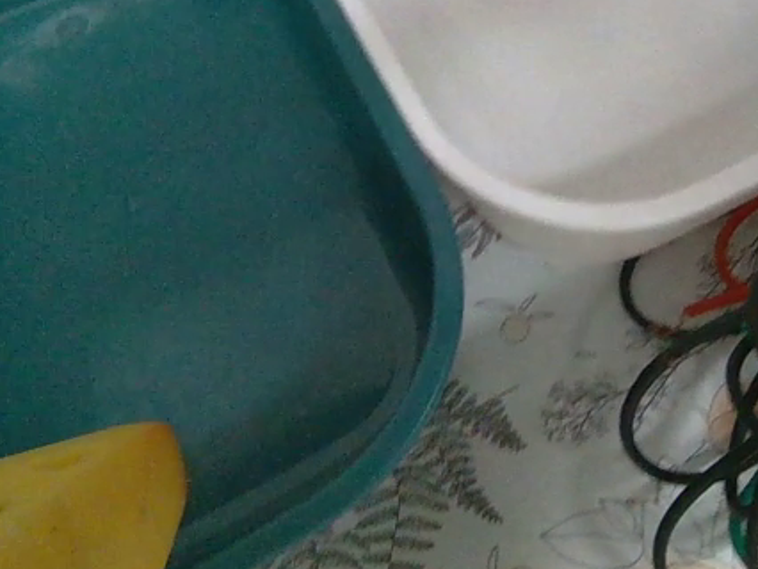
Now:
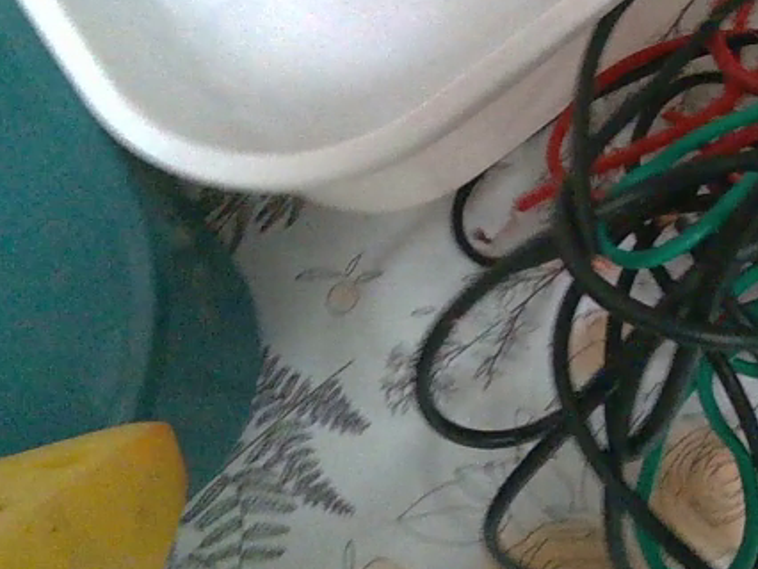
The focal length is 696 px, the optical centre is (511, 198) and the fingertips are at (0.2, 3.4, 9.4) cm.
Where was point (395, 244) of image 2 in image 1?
[566, 293]
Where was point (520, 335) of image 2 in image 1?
[669, 392]
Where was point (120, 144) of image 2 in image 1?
[421, 156]
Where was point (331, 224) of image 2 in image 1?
[512, 264]
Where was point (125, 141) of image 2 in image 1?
[429, 155]
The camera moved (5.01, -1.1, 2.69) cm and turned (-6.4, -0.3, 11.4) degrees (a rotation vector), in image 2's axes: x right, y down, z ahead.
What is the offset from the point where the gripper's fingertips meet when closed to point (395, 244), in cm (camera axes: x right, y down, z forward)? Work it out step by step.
Match in image 1: (566, 293)
Lens distortion: small
Without the rotation = (566, 293) rotated by (6.4, 0.3, -11.4) degrees = (579, 202)
Disparity in x = 579 − 395 = 184 px
Pixels from centre = 579 − 511 = 68 px
Depth = (focal length × move right − pixels from centre × move ahead) / disparity = (696 × 5.01 − 68 × 2.69) / 184 = (3486.96 − 182.92) / 184 = 3304.04 / 184 = 18.0 cm
Right of the camera = (x − centre x) × depth / focal length = (395 − 511) × 18.0 / 696 = -3.0 cm
Down from the camera = (y − centre y) × depth / focal length = (244 − 198) × 18.0 / 696 = 1.2 cm
Offset = (right, down, depth) − fingertips = (-3.0, 1.2, 18.0) − (0.2, 3.4, 9.4) = (-3.2, -2.2, 8.6) cm
If I closed now, would that point be between the fingertips? no
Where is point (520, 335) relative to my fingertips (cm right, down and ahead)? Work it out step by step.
Match in image 1: (669, 392)
Lens distortion: small
Without the rotation = (669, 392) rotated by (6.4, 0.3, -11.4) degrees = (696, 277)
Disparity in x = 696 − 520 = 176 px
Pixels from centre = 696 − 511 = 185 px
Depth = (focal length × move right − pixels from centre × move ahead) / disparity = (696 × 5.01 − 185 × 2.69) / 176 = (3486.96 − 497.65) / 176 = 2989.31 / 176 = 17.0 cm
Right of the camera = (x − centre x) × depth / focal length = (520 − 511) × 17.0 / 696 = 0.2 cm
Down from the camera = (y − centre y) × depth / focal length = (335 − 198) × 17.0 / 696 = 3.3 cm
Offset = (right, down, depth) − fingertips = (0.2, 3.3, 17.0) − (0.2, 3.4, 9.4) = (0.0, -0.1, 7.6) cm
If I closed now, would that point be between the fingertips? no
